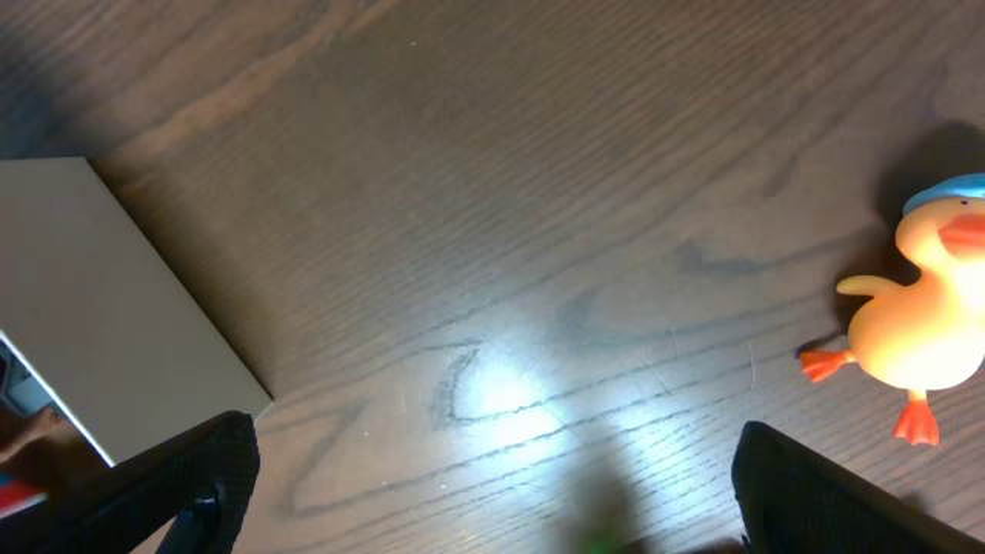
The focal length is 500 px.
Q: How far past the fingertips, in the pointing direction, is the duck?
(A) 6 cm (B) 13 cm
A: B
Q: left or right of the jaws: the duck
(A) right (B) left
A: A
